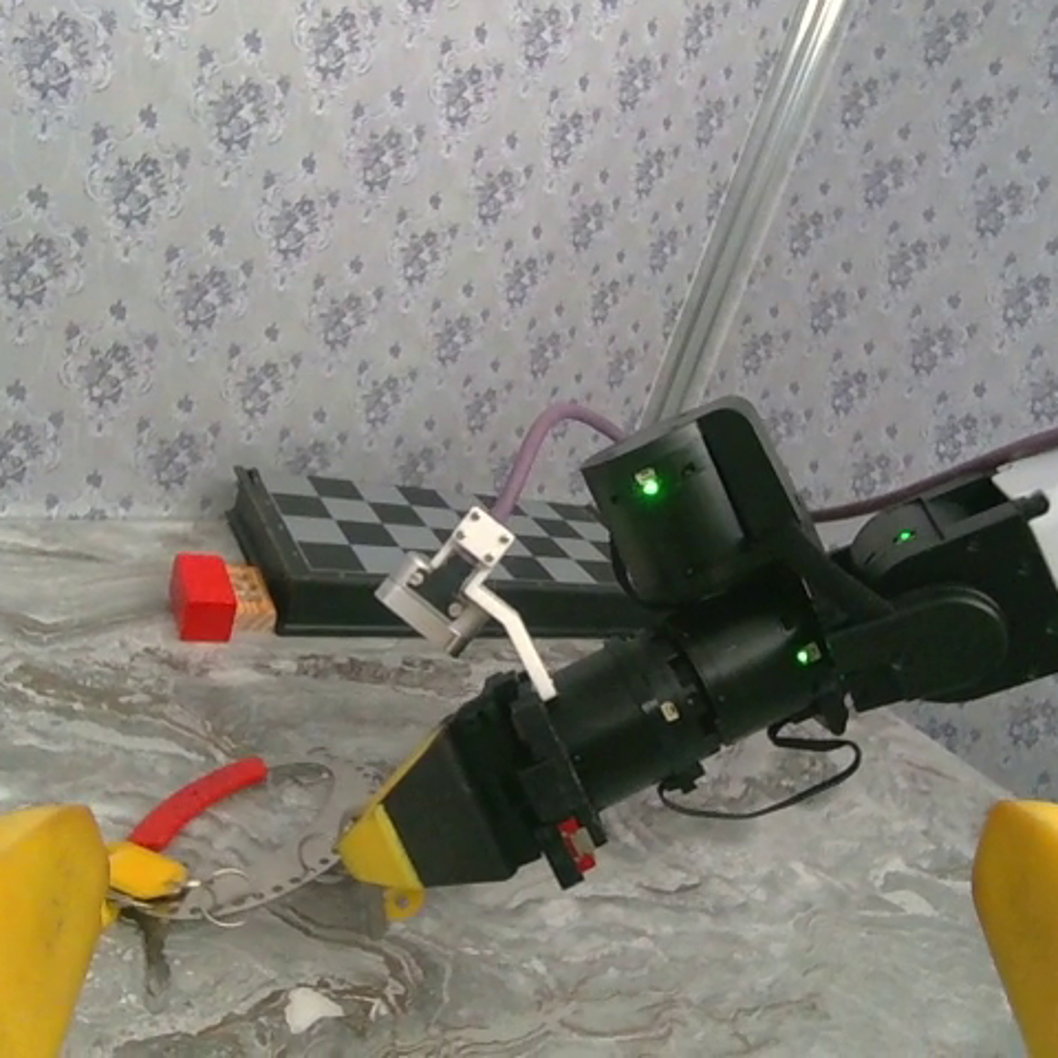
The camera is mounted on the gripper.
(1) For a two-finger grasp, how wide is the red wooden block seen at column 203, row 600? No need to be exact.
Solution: approximately 0.04m
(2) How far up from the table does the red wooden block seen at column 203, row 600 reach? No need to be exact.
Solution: approximately 0.03m
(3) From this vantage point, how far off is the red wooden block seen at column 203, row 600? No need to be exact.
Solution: approximately 0.52m
